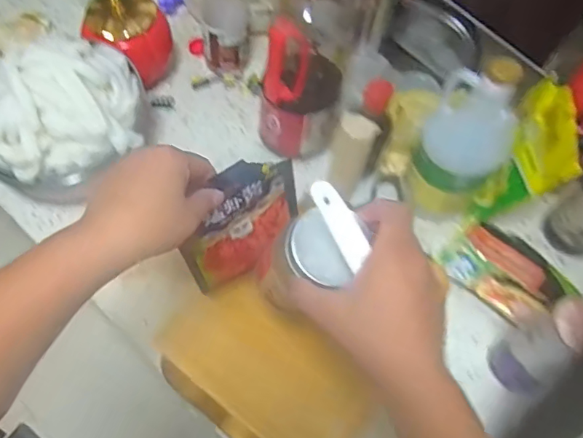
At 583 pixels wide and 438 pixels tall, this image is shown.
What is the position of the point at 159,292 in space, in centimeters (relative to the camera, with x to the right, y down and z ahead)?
(-16.0, 8.9, 59.9)

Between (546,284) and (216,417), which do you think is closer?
(216,417)

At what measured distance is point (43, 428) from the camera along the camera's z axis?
996 millimetres

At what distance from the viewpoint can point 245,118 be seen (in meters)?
0.756

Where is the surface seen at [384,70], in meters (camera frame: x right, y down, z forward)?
(0.116, -0.192, 0.695)

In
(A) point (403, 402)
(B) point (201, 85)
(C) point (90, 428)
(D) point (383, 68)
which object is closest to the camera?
(A) point (403, 402)

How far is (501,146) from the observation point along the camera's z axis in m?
0.554

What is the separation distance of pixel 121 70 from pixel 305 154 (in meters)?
0.260

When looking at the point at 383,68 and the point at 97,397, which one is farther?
the point at 97,397

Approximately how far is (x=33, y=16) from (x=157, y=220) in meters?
0.678

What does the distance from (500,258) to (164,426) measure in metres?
0.892

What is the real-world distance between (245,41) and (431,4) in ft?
0.843

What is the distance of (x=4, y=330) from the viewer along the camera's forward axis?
26.1 cm

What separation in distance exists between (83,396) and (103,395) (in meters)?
0.044

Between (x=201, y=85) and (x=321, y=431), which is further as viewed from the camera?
(x=201, y=85)

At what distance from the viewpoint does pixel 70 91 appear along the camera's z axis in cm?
55.8

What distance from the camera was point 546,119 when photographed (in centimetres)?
59.9

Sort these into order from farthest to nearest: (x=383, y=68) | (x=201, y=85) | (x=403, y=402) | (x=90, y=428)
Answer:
1. (x=90, y=428)
2. (x=201, y=85)
3. (x=383, y=68)
4. (x=403, y=402)

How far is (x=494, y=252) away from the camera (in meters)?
0.649

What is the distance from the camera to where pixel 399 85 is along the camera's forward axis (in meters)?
0.694

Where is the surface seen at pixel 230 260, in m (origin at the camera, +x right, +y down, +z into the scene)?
(-0.062, 0.041, 0.498)

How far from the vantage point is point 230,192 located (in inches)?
16.25

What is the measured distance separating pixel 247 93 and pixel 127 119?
22.1 centimetres
